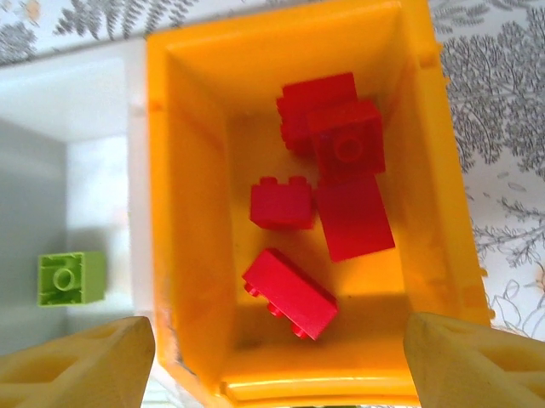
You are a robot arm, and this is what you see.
Q1. What's the depth of the orange rectangular plastic bin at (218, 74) in this frame?
A: 16 cm B: 10 cm C: 7 cm
A1. A

Q2. Calculate the end-effector-frame translation, excluding approach, that aligns the gripper with the orange rectangular plastic bin.
A: right: 3 cm, then down: 6 cm B: right: 3 cm, then up: 6 cm C: left: 3 cm, then up: 6 cm D: left: 3 cm, then down: 6 cm
A2. C

Q3. Which direction and how far sideways to align the fingertips with the red lego at (295, 297)? No need to be exact.
A3. Right: 1 cm

Q4. How far does the hand need to go straight ahead to be even with the red lego at (295, 297)?
A: 6 cm B: 3 cm
A4. A

